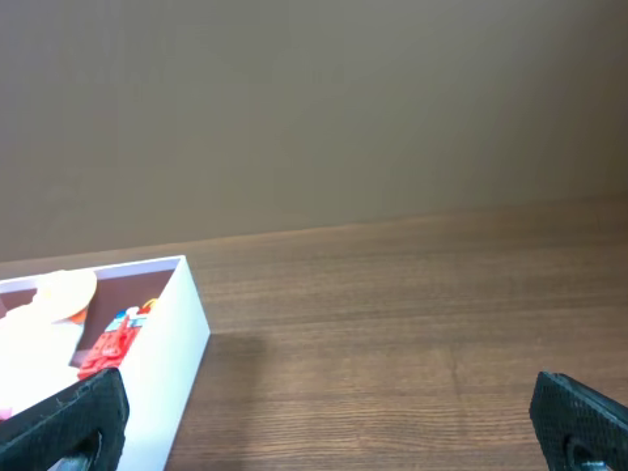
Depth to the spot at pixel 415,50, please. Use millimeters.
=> Looks like 528 millimeters.
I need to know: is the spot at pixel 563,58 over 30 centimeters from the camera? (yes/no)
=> yes
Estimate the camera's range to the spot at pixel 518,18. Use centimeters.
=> It's roughly 50.3 centimeters from the lens.
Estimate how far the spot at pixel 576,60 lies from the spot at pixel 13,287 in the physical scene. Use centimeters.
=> Approximately 68.1 centimeters.
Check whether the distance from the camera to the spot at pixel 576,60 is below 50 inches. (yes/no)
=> yes
